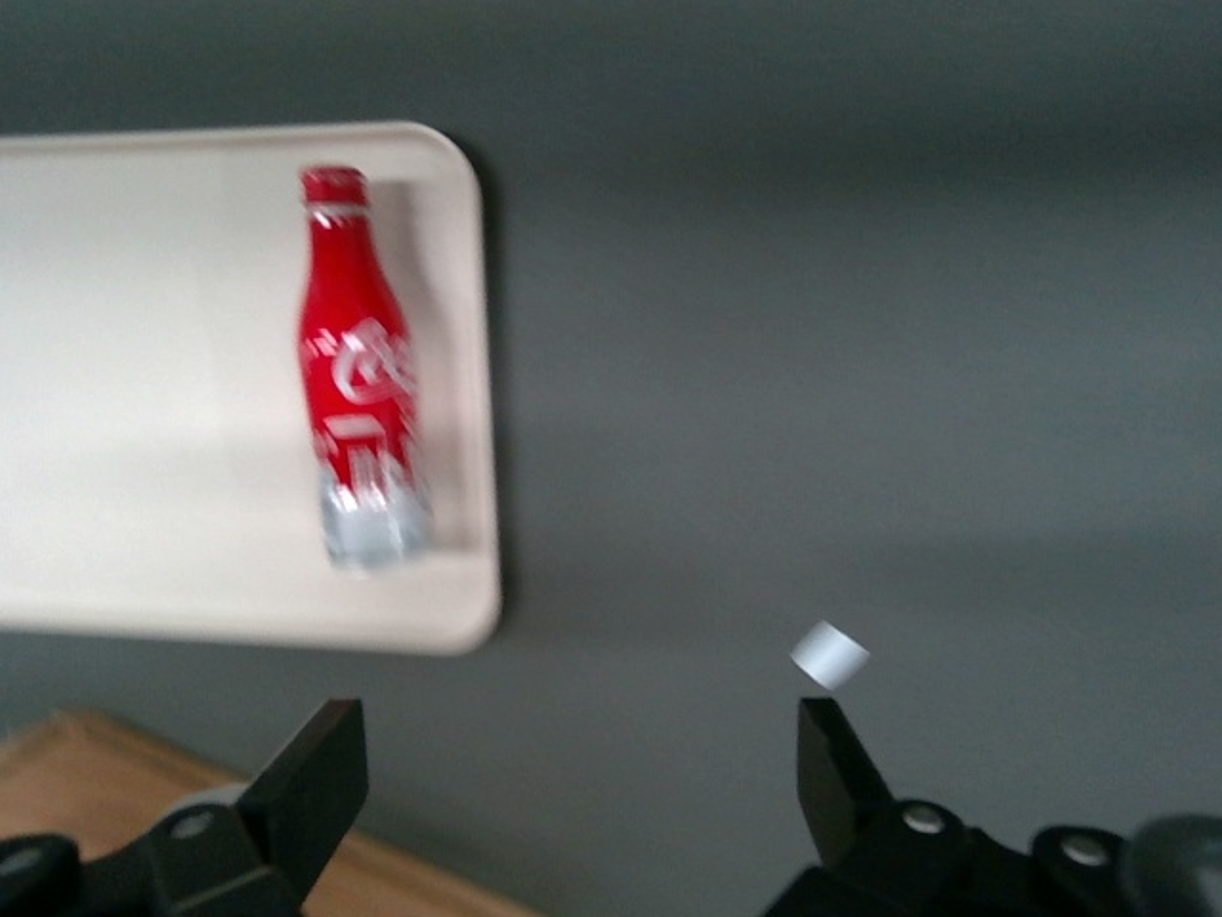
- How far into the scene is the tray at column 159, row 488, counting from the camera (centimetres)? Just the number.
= 40.9
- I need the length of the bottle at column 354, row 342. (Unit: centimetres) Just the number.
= 18.7
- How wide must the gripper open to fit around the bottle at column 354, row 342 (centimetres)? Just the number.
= 4.9
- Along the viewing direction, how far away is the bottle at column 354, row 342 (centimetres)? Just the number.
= 33.3
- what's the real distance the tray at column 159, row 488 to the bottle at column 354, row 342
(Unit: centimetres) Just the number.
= 17.2
